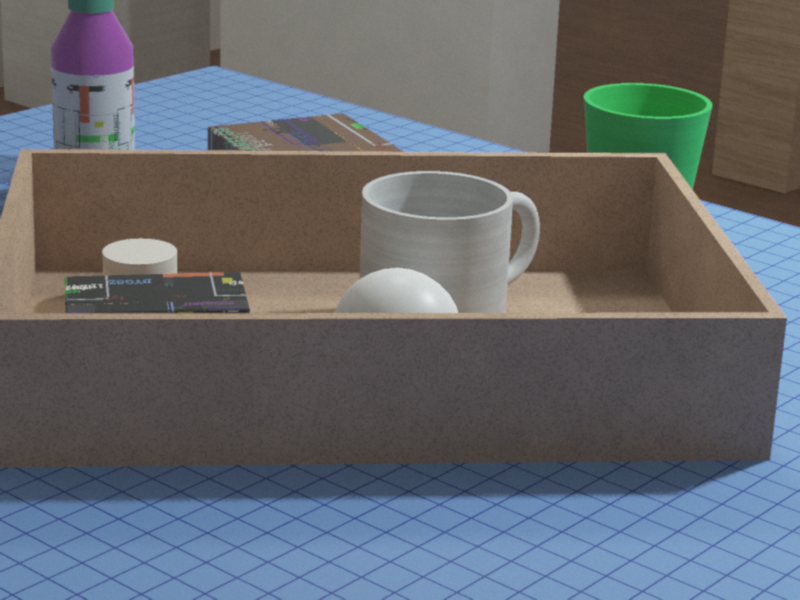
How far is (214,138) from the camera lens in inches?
52.32

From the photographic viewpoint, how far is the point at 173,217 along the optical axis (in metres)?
1.137

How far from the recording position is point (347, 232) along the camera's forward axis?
3.776ft

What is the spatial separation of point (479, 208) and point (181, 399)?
249 millimetres

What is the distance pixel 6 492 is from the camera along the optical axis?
88.5cm

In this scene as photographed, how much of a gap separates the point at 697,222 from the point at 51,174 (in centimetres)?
37.1

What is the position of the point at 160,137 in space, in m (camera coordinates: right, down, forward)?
(-0.174, -0.118, 1.407)

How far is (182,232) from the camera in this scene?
1.141m

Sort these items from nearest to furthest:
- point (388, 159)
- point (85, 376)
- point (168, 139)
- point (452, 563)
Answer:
point (452, 563), point (85, 376), point (388, 159), point (168, 139)

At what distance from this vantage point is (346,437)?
920 mm

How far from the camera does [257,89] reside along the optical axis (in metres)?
1.537

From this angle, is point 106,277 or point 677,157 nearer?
point 106,277

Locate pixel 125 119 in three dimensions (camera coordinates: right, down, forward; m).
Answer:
(-0.183, -0.121, 1.294)

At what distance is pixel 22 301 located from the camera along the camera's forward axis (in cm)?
105.7

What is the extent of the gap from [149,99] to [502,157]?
1.453 ft

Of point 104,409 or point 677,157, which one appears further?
point 677,157

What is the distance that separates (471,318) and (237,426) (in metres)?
0.121
